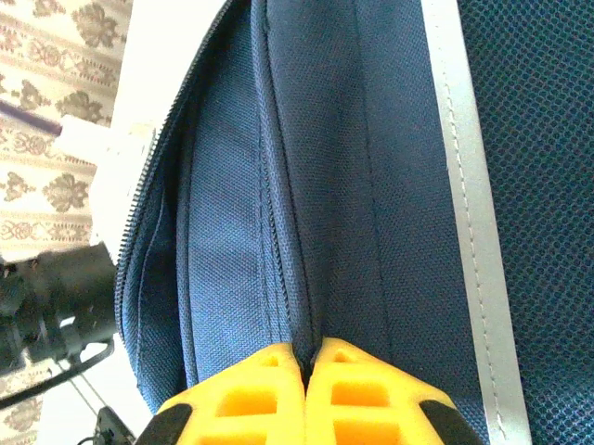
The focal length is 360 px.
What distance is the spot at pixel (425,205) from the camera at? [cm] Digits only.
11.2
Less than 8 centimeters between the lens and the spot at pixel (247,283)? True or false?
false
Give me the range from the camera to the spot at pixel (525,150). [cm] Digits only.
10.4
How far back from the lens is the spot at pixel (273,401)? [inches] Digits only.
2.7
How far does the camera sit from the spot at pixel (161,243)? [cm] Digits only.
11.8
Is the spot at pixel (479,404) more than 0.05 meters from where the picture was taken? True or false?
true
